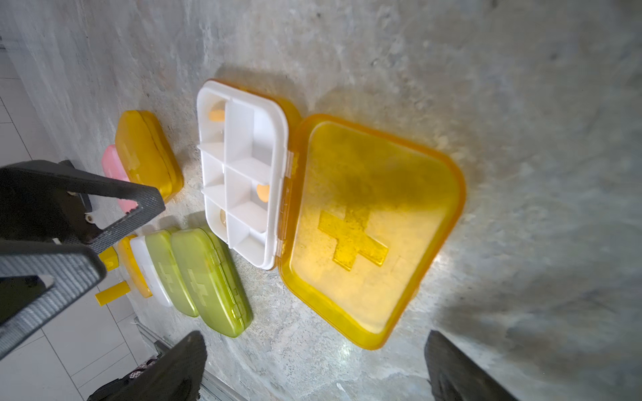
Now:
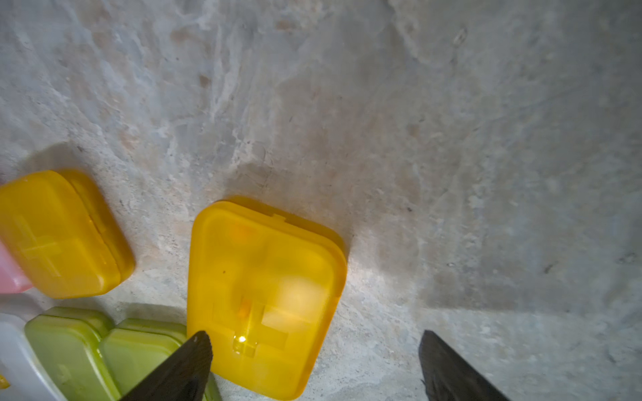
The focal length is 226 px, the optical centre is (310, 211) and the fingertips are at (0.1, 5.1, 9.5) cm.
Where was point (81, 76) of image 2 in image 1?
[138, 39]
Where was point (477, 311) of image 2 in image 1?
[424, 117]
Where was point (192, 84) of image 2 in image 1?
[175, 2]
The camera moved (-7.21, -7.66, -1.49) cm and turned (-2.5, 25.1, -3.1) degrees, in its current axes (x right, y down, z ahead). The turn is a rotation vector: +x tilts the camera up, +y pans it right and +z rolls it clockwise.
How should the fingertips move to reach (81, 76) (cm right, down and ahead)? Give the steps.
Match in image 1: (138, 39)
Lens distortion: small
Without the rotation = (138, 39) rotated by (2.5, -25.1, 3.1) degrees = (-121, -132)
Disparity in y = -132 - 76 = -208 px
Pixels from centre = -132 - 211 = -343 px
Depth = (focal length * move down - pixels from centre * move ahead) / disparity = (226 * (-7.66) - (-343) * (-1.49)) / (-208) = (-1731.16 - 511.07) / (-208) = -2242.23 / (-208) = 10.8 cm
Right of the camera ~ -11.0 cm
Down from the camera ~ -6.1 cm
From the fingertips = (right, down, depth) - fingertips = (-11.0, -6.1, 10.8) - (0.1, 5.1, 9.5) = (-11.1, -11.2, 1.3) cm
Between the fingers? no
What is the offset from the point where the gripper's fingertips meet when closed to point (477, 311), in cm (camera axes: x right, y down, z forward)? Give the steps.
Match in image 1: (424, 117)
Lens distortion: small
Without the rotation = (424, 117) rotated by (2.5, -25.1, 3.1) degrees = (322, 120)
Disparity in y = 120 - 311 = -191 px
Pixels from centre = 120 - 211 = -91 px
Depth = (focal length * move down - pixels from centre * move ahead) / disparity = (226 * (-7.66) - (-91) * (-1.49)) / (-191) = (-1731.16 - 135.59) / (-191) = -1866.75 / (-191) = 9.8 cm
Right of the camera ~ 7.3 cm
Down from the camera ~ 4.0 cm
From the fingertips = (right, down, depth) - fingertips = (7.3, 4.0, 9.8) - (0.1, 5.1, 9.5) = (7.2, -1.1, 0.3) cm
Between the fingers? no
